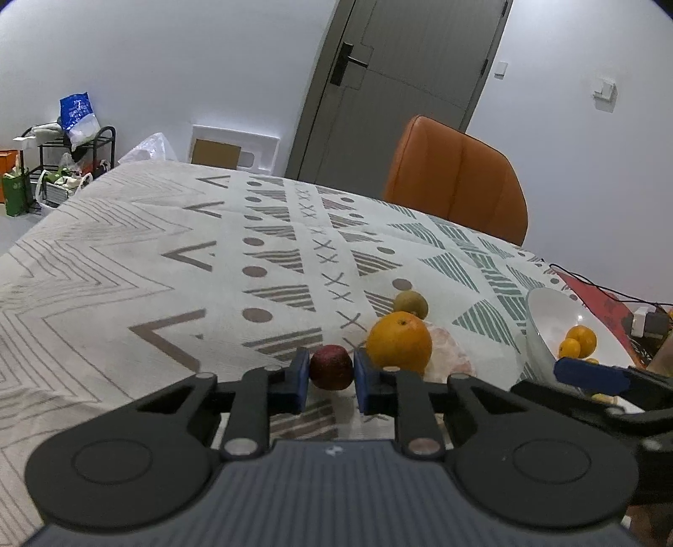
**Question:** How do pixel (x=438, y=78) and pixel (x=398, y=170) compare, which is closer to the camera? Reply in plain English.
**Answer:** Of pixel (x=438, y=78) and pixel (x=398, y=170), the camera is closer to pixel (x=398, y=170).

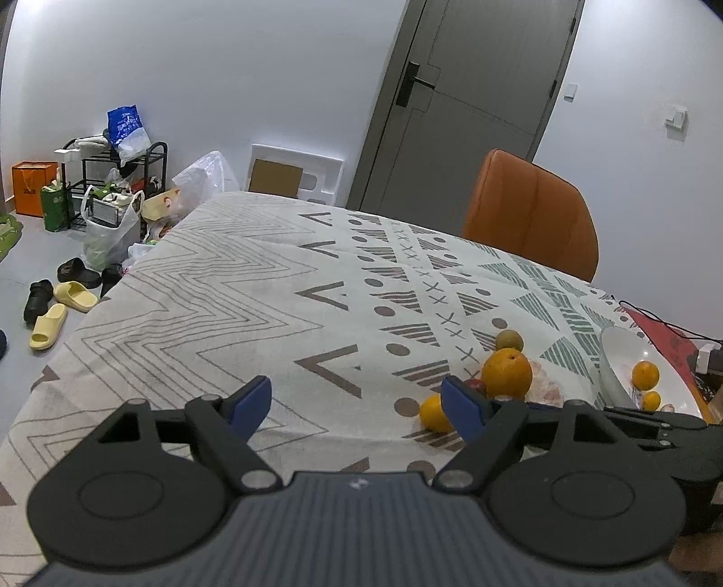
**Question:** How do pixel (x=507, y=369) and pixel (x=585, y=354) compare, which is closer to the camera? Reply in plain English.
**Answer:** Of pixel (x=507, y=369) and pixel (x=585, y=354), the camera is closer to pixel (x=507, y=369).

